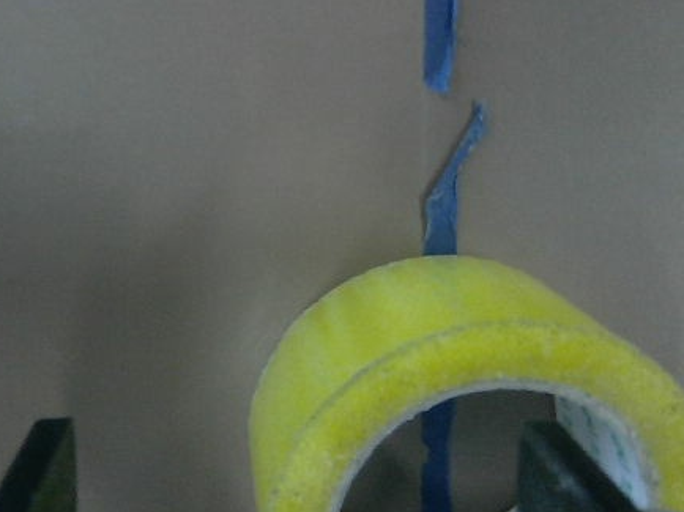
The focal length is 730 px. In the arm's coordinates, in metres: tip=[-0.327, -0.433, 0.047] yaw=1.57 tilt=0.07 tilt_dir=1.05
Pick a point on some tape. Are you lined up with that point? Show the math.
Tape: at (421, 331)
Spot straight below the gripper: (275, 378)
Offset right in the picture: about 0.033 m
Offset up in the picture: about 0.018 m
Picture right, in the arm's axes = (cos(yaw), sin(yaw)) = (cos(1.57), sin(1.57)) = (0.001, 1.000)
Picture up, in the arm's axes = (-sin(yaw), cos(yaw)) = (-1.000, 0.001)
Move = offset right * picture right + offset up * picture up = 0.033 * (0.001, 1.000) + 0.018 * (-1.000, 0.001) = (-0.018, 0.033) m
Goal = tip + move = (-0.327, -0.433) + (-0.018, 0.033) = (-0.345, -0.400) m
Distance to move = sqrt((-0.018)^2 + 0.033^2) = 0.038 m
Lined up (within 0.02 m)? 0.038 >= 0.02, so no
